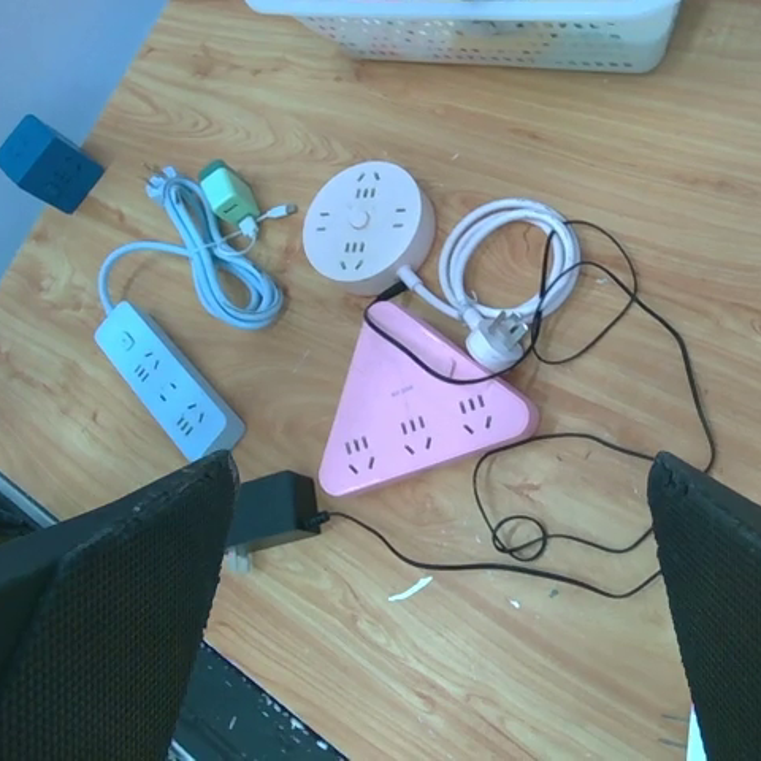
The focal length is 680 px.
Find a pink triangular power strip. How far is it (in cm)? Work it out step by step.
Position in the image: (420, 405)
Edge pixels: (343, 392), (513, 442)
Size in the image = √((513 − 343)² + (442 − 392)²) = 177 px
Physical size ≈ 12.0 cm
Distance from the camera = focal length × physical size ÷ size in the image = 680 × 12.0 ÷ 177 = 46.1 cm
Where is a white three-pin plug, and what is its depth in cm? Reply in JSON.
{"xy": [497, 338], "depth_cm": 44.8}
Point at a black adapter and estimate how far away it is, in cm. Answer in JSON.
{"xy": [275, 511], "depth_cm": 46.4}
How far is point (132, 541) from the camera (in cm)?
10.3
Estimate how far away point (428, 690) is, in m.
0.42
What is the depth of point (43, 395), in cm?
62.1
